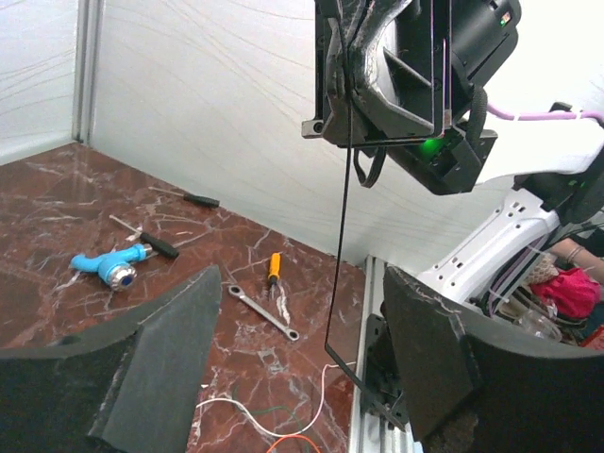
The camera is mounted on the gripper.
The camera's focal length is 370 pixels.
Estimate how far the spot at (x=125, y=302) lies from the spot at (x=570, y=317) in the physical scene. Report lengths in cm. roughly 87.2 cm
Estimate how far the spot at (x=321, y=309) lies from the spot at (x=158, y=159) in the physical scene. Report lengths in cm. roughly 51.8 cm
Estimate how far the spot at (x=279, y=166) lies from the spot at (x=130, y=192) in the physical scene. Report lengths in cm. roughly 30.6 cm
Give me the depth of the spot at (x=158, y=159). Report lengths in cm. roughly 85.0 cm
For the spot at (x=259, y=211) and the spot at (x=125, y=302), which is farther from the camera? the spot at (x=259, y=211)
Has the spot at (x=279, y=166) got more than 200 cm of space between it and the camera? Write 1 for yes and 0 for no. 0
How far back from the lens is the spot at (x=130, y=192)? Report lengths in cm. roughly 72.0 cm
